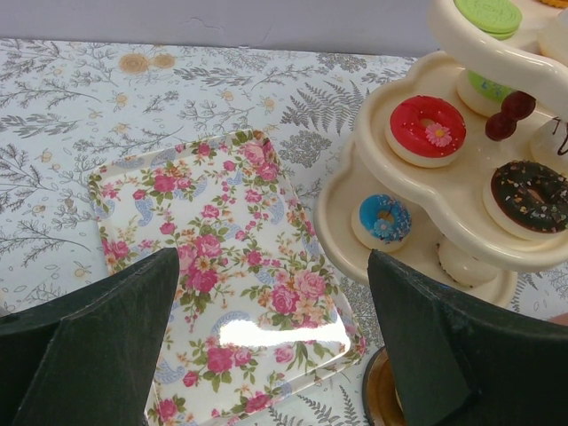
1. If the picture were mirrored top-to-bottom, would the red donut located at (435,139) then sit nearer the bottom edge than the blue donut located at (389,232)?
Yes
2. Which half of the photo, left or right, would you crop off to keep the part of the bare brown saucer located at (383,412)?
Left
